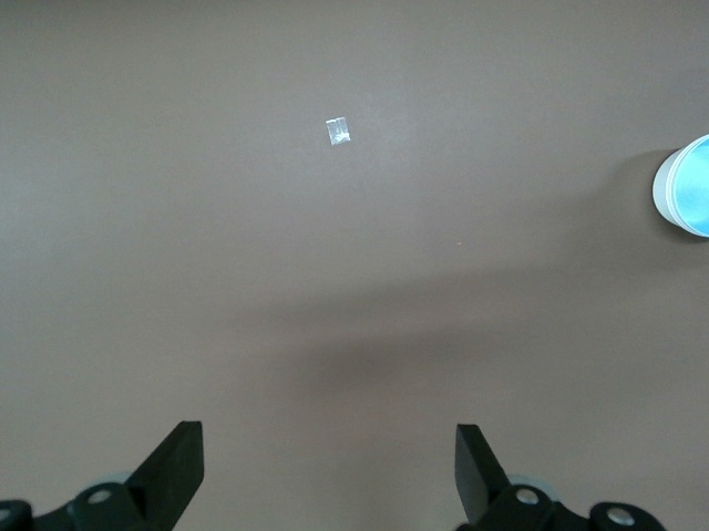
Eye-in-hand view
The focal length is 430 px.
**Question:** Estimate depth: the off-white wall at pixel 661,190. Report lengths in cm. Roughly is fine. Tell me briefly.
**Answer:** The depth of the off-white wall at pixel 661,190 is 51 cm.

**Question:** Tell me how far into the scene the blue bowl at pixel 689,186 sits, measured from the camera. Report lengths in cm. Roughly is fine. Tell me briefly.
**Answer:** In camera coordinates, the blue bowl at pixel 689,186 has a depth of 50 cm.

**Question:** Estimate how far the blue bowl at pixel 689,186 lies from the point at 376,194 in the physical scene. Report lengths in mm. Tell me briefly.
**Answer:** The point at 376,194 and the blue bowl at pixel 689,186 are 372 mm apart.

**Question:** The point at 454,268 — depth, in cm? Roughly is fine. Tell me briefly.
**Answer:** From the lens, the point at 454,268 is about 56 cm away.

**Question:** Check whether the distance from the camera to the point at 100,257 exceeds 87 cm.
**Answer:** No.

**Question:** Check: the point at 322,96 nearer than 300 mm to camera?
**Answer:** No.

